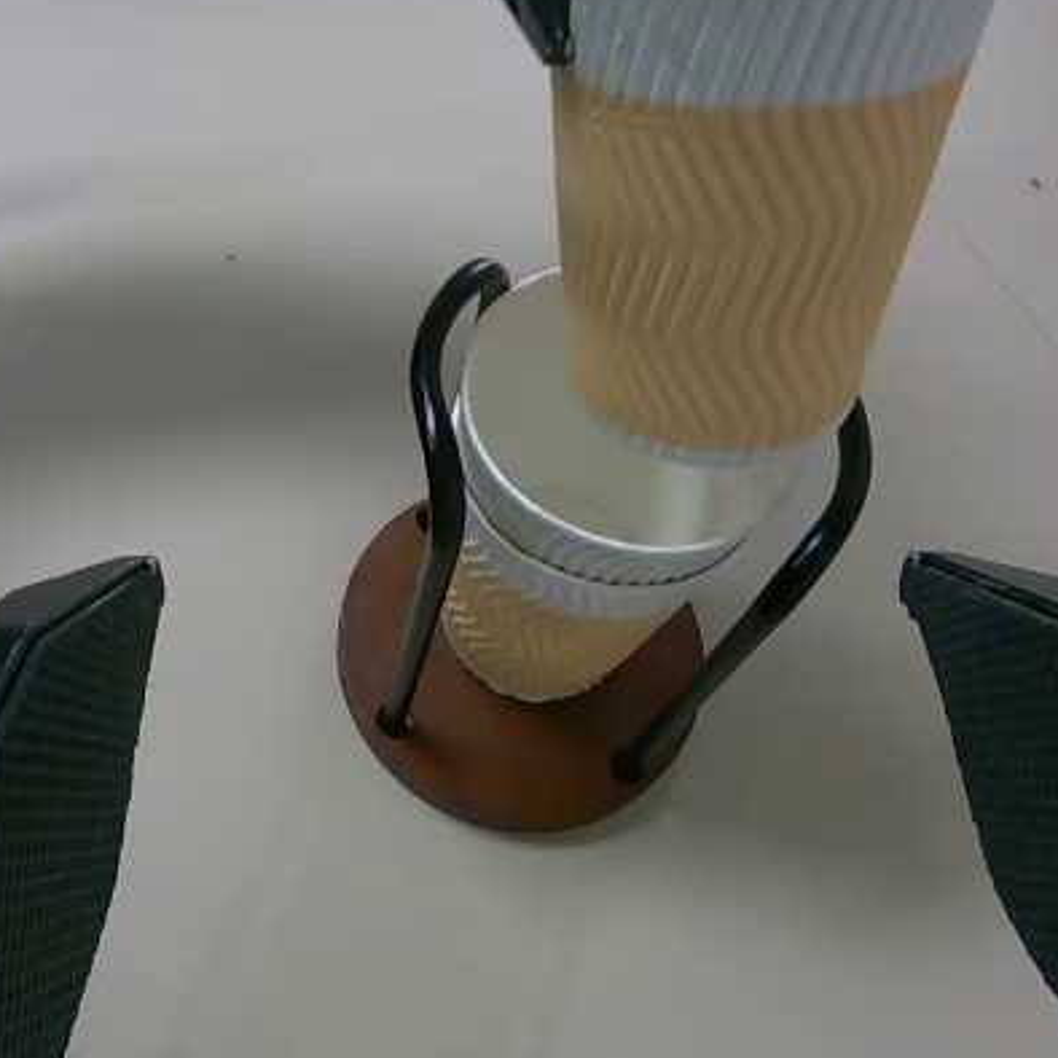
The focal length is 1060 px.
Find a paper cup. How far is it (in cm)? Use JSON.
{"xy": [777, 28], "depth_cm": 12.9}
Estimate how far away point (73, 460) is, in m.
0.327
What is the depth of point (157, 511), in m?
0.320
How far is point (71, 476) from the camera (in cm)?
32.4
